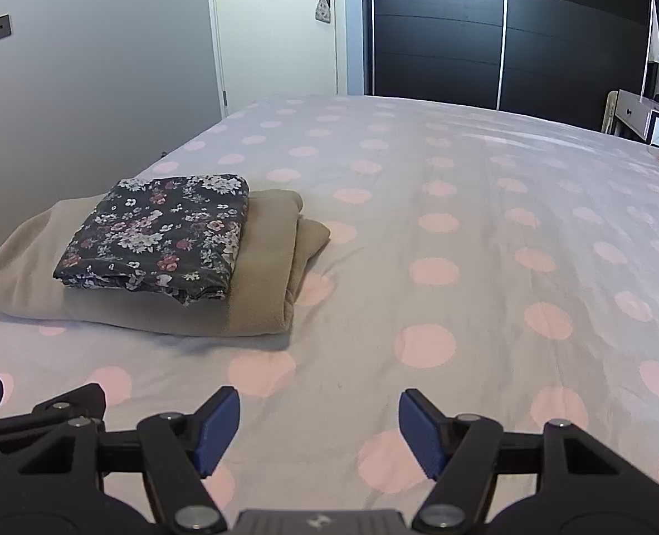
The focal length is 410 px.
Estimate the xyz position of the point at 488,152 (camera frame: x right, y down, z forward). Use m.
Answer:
(0.403, -0.296, 0.985)

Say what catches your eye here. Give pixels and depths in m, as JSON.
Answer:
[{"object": "small white table", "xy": [657, 122], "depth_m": 1.261}, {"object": "folded dark floral garment", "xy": [157, 234], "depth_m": 0.512}, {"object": "folded beige garment", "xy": [267, 266], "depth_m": 0.502}]

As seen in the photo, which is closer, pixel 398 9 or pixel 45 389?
pixel 45 389

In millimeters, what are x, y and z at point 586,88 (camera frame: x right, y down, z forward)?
(1464, -1053, 1906)

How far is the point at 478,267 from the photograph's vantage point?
0.59 m

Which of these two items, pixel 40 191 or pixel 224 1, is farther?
pixel 224 1

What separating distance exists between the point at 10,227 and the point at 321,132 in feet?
4.22

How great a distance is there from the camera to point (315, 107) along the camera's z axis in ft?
4.38

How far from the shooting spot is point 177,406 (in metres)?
0.40

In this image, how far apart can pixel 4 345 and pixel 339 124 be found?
998 mm

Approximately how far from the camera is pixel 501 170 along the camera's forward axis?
89.3cm

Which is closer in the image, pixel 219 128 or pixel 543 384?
pixel 543 384

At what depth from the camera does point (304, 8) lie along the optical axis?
2149 mm

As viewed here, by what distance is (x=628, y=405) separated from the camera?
1.230ft

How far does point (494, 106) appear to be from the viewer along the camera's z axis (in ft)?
7.17

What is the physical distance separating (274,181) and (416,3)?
1858mm

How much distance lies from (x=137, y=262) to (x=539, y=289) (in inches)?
21.21

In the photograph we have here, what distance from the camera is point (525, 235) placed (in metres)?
0.67
